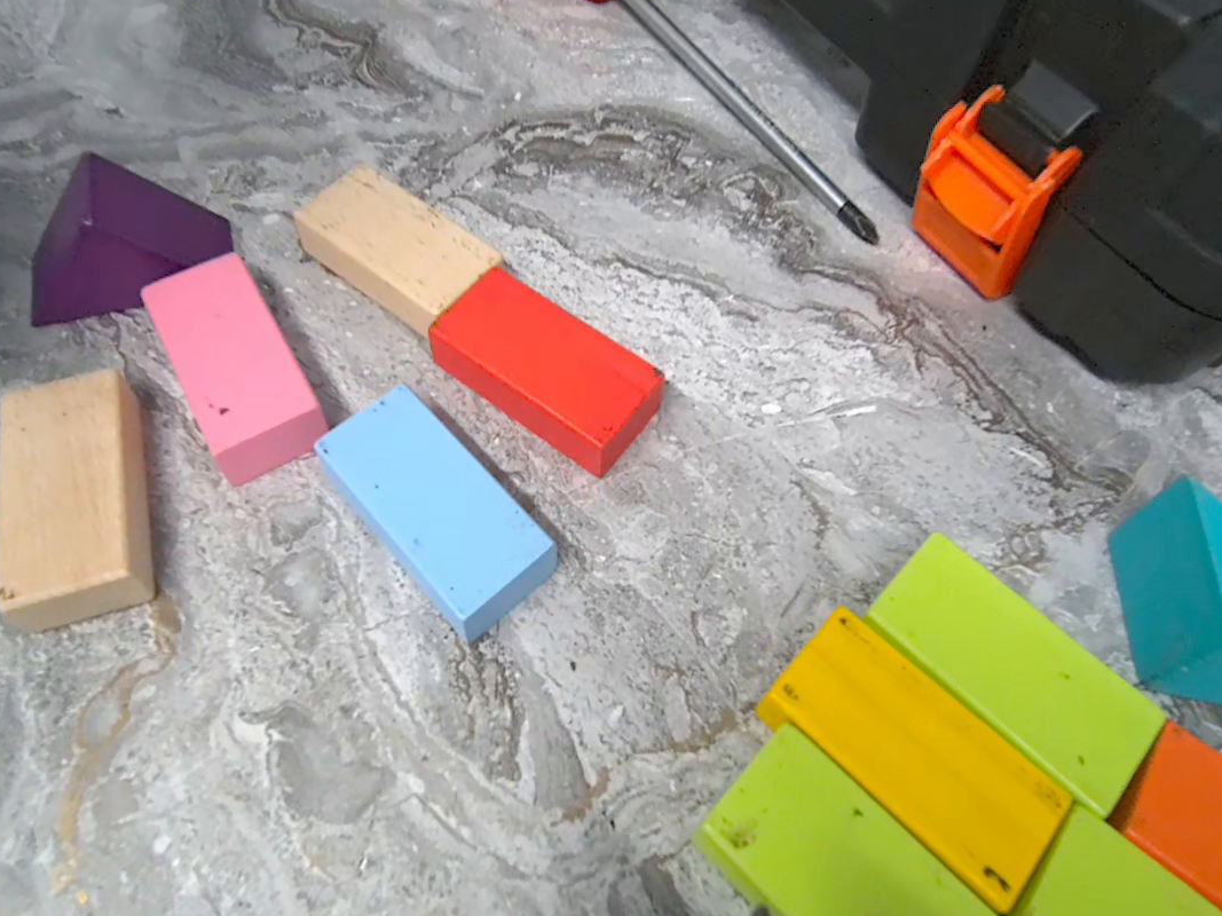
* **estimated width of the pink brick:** 2.8cm
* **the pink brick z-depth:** 19.7cm
